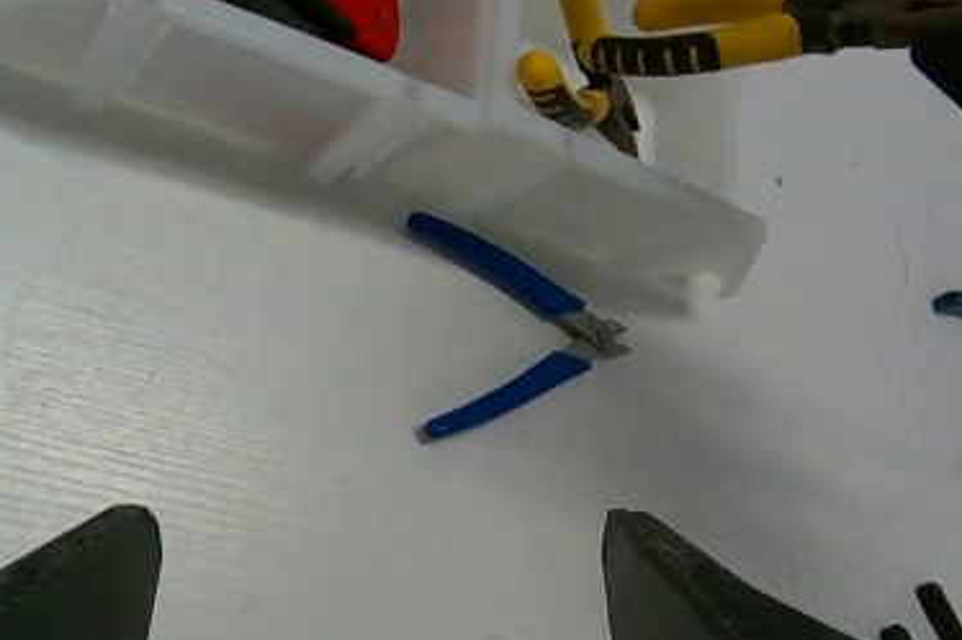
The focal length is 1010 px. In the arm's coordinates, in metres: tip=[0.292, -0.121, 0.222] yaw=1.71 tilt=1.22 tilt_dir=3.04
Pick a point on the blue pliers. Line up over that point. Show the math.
Blue pliers: pixel (590, 332)
Where the gripper would land: (40, 612)
Offset right in the image ≈ 0.218 m
Offset up in the image ≈ 0.131 m
Image right, in the arm's axes = (cos(yaw), sin(yaw)) = (cos(1.71), sin(1.71)) = (-0.139, 0.990)
Image up, in the arm's axes = (-sin(yaw), cos(yaw)) = (-0.990, -0.139)
Move = offset right × image right + offset up × image up = 0.218 × (-0.139, 0.990) + 0.131 × (-0.990, -0.139) = (-0.160, 0.198) m
Goal = tip + move = (0.292, -0.121) + (-0.160, 0.198) = (0.132, 0.077) m
Distance to move = √((-0.160)² + 0.198²) = 0.255 m
Lined up to begin with (within 0.02 m)? 0.255 ≥ 0.02, so no
